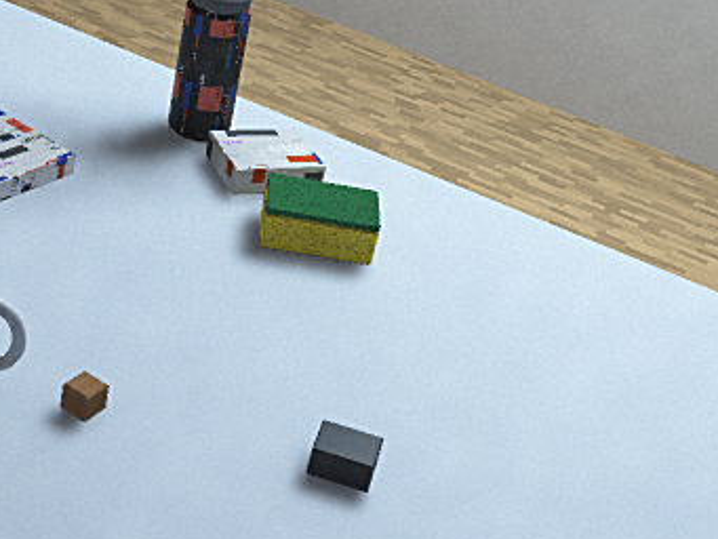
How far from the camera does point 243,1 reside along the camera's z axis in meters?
1.223

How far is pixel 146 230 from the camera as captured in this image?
1139 millimetres

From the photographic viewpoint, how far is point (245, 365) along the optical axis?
3.320ft

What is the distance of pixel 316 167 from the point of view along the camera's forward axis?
1243 mm

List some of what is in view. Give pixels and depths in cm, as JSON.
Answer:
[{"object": "sponge", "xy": [318, 220], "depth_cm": 114.1}, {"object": "jar", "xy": [209, 57], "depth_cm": 123.9}]

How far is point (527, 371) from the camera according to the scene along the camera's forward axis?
1.085m

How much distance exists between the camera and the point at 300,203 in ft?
3.780
